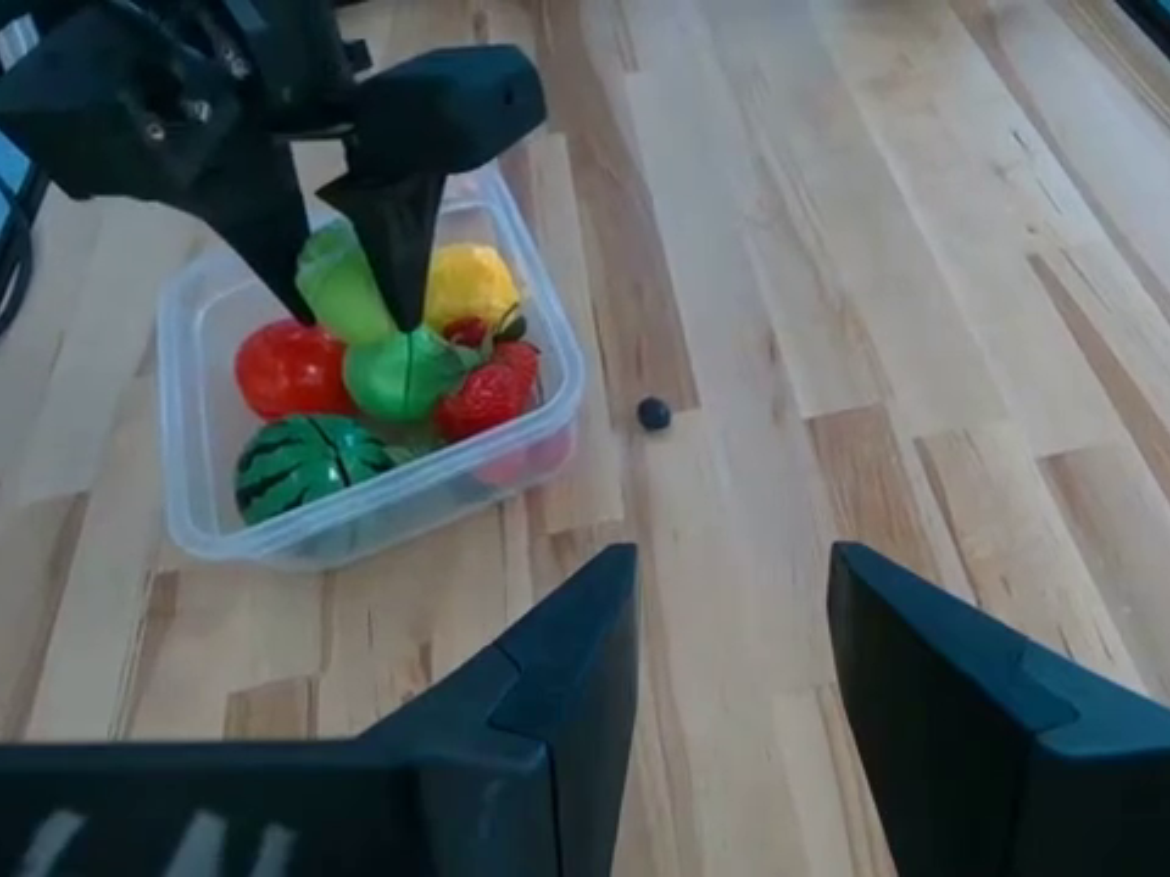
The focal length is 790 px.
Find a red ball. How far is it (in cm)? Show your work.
Position in the image: (293, 354)
Edges: (235, 370), (342, 367)
Apparent size = sqrt((342 - 235)**2 + (370 - 367)**2) = 107 px
Real size ~ 5.2 cm
Distance = focal length * real size / apparent size = 790 * 5.2 / 107 = 38.4 cm
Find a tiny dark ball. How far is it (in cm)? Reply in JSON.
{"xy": [649, 410], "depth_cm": 38.0}
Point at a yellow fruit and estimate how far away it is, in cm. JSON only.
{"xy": [471, 291], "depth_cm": 38.4}
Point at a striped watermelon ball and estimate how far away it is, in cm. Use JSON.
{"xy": [315, 451], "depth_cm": 31.9}
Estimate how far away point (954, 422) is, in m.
0.365
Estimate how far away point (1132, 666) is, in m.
0.299
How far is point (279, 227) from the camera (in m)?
0.306
